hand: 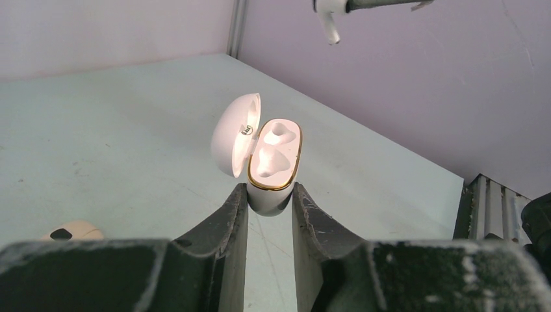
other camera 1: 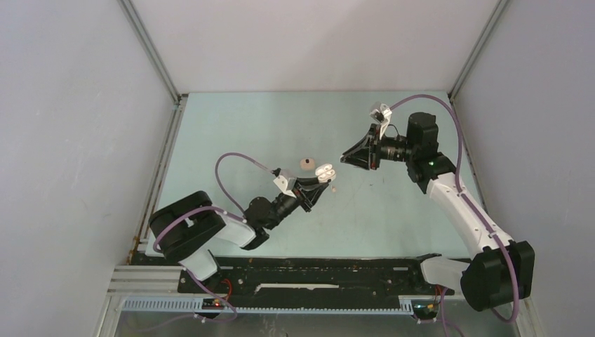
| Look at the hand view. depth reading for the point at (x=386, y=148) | 61 cm |
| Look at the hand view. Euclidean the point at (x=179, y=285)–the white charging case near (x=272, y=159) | 9 cm |
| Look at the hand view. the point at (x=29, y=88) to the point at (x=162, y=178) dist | 30 cm |
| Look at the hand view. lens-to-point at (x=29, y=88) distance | 46 cm |
